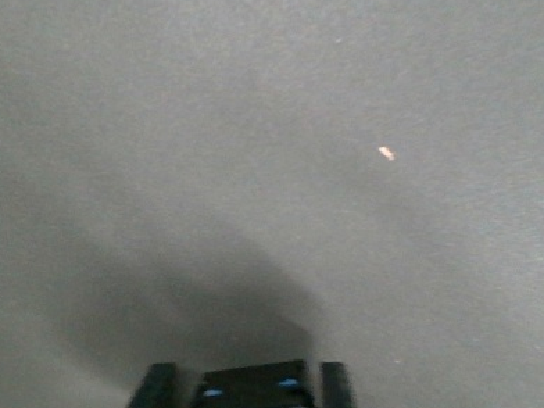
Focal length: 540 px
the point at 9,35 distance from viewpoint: 15.8 cm
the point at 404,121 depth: 15.7 cm
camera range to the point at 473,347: 16.7 cm
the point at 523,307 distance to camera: 16.4 cm
